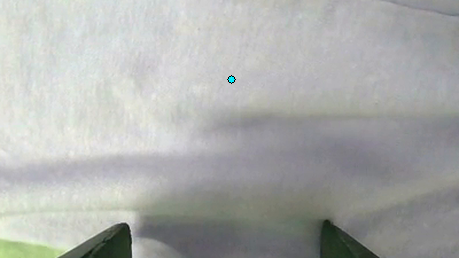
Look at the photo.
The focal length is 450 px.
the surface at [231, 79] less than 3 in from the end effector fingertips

Yes.

